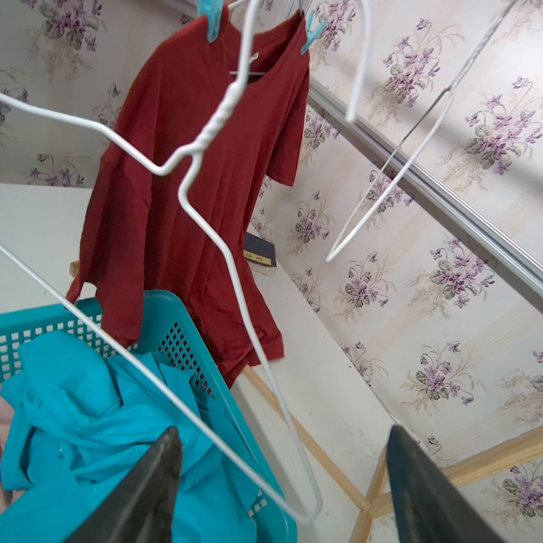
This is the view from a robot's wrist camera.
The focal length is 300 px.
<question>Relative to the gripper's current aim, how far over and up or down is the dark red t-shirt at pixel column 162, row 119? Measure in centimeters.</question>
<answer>11.7 cm to the left; 7.8 cm up</answer>
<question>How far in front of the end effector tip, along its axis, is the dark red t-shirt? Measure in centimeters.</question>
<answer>25.6 cm</answer>
